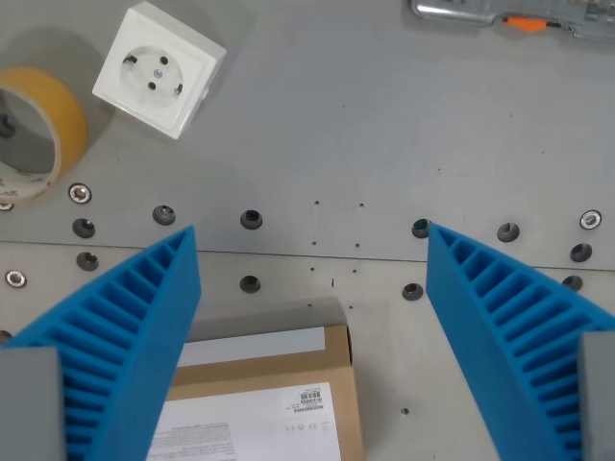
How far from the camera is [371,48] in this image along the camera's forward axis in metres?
0.416

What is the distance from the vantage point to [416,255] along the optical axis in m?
0.489

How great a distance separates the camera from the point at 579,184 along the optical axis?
0.463 m

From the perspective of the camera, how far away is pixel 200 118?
437 mm

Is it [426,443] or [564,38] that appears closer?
[564,38]

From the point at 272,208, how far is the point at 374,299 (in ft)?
0.400

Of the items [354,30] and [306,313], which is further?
[306,313]

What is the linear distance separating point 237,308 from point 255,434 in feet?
0.347

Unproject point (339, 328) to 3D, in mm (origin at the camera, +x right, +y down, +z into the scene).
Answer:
(25, 81, 506)

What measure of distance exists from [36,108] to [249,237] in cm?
18.2

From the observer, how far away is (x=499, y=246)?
1.594 ft

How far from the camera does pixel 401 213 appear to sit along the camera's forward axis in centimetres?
47.2

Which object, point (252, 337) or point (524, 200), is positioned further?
point (252, 337)

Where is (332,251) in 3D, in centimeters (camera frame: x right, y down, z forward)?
(1.9, 1.2, 48.6)

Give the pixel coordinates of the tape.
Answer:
(43, 130)

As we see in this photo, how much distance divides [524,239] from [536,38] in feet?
0.522

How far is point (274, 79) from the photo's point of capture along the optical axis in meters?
0.424

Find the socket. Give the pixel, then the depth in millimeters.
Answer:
(159, 69), 390 millimeters

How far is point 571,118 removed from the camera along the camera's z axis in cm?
43.9
